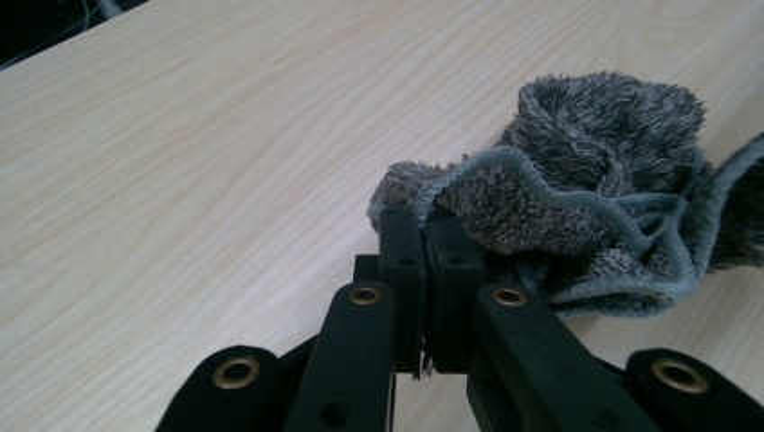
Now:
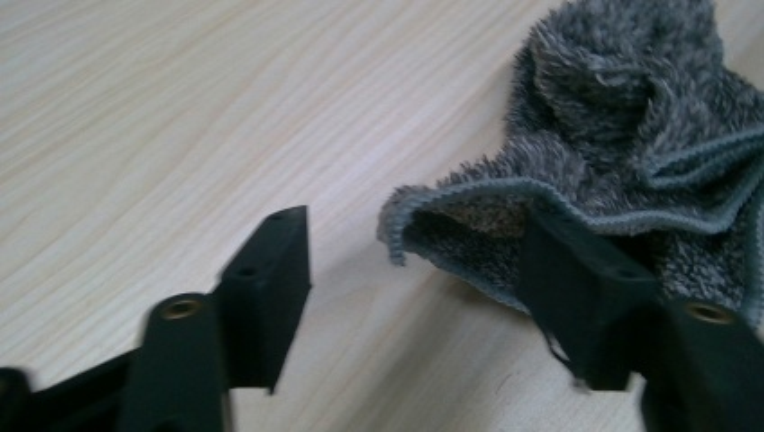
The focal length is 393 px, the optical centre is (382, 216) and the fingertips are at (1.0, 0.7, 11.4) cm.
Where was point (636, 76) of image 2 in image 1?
[601, 154]
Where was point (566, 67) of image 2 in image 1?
[545, 129]
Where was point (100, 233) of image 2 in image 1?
[124, 288]
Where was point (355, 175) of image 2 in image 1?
[357, 235]
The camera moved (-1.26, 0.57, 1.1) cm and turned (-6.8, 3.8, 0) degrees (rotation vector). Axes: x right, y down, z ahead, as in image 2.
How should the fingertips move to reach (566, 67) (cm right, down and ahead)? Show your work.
In image 1: (545, 129)
Lens distortion: small
Corrected for the turn = (545, 129) rotated by (6.8, -3.8, 0) degrees = (520, 81)
Parallax in x = 520 − 566 = -46 px
Pixels from centre = 520 − 382 = 138 px
Depth = (focal length × move right − pixels from centre × move ahead) ÷ parallax = (393 × (-1.26) − 138 × 1.1) ÷ (-46) = (-495.18 − 151.8) ÷ (-46) = -646.98 ÷ (-46) = 14.1 cm
Right of the camera = (x − centre x) × depth ÷ focal length = (566 − 382) × 14.1 ÷ 393 = 6.6 cm
Down from the camera = (y − centre y) × depth ÷ focal length = (67 − 216) × 14.1 ÷ 393 = -5.3 cm
From the fingertips = (right, down, depth) − fingertips = (6.6, -5.3, 14.1) − (1.0, 0.7, 11.4) = (5.6, -6.0, 2.7) cm
If I closed now, would that point be between the fingertips? no
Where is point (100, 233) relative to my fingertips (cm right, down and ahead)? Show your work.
In image 1: (124, 288)
Lens distortion: small, but there's too little parallax to triangulate reliably
Depth ≈ 17.5 cm
Right of the camera = (x − centre x) × depth ÷ focal length = (100 − 382) × 17.5 ÷ 393 = -12.6 cm
Down from the camera = (y − centre y) × depth ÷ focal length = (233 − 216) × 17.5 ÷ 393 = 0.8 cm
From the fingertips = (right, down, depth) − fingertips = (-12.6, 0.8, 17.5) − (1.0, 0.7, 11.4) = (-13.6, 0.1, 6.1) cm
If I closed now, would that point be between the fingertips? no
